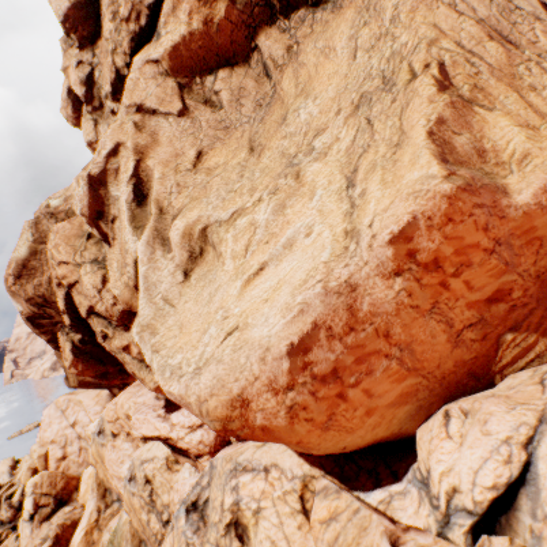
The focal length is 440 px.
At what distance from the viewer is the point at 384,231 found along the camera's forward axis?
352 inches

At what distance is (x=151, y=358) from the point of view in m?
10.6

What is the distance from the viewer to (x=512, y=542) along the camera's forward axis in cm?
796

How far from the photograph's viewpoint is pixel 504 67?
468 inches

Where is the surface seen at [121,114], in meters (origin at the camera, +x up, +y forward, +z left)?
(5.41, 14.80, 5.16)

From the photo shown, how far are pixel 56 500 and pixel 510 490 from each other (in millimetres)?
39409

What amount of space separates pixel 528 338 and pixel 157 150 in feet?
39.4

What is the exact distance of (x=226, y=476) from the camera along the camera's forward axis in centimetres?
1227

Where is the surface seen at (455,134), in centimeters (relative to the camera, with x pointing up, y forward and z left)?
(331, 1013, -430)

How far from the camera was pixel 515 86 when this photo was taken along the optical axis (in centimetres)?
1158

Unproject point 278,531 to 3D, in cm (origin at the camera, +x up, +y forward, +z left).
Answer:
(-625, 1073, -12)

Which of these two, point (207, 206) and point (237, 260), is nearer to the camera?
point (237, 260)

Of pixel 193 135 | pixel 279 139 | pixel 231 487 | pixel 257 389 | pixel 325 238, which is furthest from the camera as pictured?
pixel 193 135

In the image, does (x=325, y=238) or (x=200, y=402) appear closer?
(x=200, y=402)

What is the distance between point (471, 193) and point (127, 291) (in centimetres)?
1064

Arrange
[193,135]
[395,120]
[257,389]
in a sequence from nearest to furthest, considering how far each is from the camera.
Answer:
[257,389] < [395,120] < [193,135]

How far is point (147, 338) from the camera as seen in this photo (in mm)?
10734

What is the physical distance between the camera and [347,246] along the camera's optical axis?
952cm

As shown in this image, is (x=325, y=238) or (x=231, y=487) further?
(x=231, y=487)

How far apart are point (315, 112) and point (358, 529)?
10.7 m

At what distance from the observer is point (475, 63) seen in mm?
11673

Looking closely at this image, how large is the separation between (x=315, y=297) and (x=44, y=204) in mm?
25350

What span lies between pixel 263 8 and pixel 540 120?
1058 centimetres
